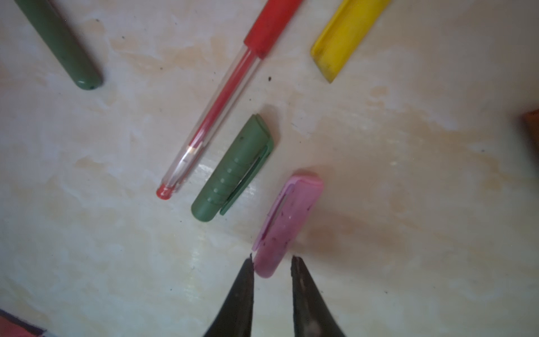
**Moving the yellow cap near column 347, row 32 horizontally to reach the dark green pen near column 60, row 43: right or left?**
Left.

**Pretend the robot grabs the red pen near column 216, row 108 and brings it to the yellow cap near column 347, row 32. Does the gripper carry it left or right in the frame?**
Right.

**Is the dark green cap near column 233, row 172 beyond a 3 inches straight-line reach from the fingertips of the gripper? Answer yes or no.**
No.

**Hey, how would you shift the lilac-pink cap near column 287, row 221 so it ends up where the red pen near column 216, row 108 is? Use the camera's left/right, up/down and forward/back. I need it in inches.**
Left by 1.4 inches, up by 2.0 inches, forward by 0.0 inches.

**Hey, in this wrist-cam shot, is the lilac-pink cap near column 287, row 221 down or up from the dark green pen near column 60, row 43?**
Down.

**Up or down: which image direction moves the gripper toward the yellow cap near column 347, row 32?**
Up.

